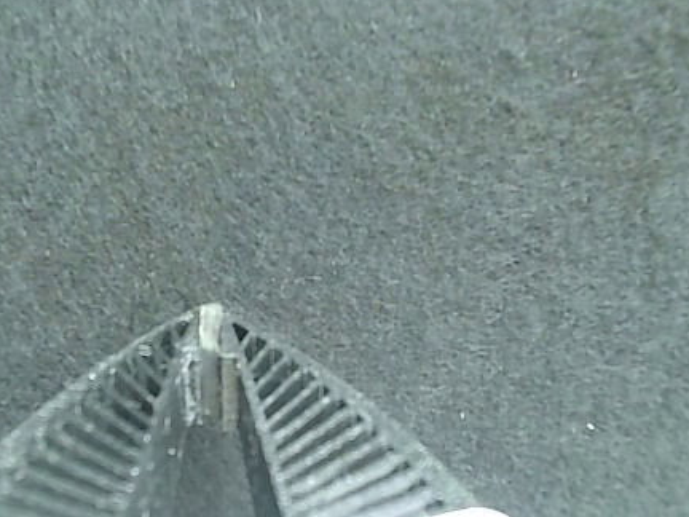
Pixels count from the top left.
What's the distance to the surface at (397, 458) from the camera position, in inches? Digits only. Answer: 4
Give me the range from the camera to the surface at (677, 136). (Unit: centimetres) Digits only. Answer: 13
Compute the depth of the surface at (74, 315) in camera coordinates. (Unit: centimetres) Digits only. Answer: 12
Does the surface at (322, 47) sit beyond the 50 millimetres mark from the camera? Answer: yes
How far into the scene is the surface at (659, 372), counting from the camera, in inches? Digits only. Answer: 5
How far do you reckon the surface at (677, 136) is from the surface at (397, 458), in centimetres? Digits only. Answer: 8
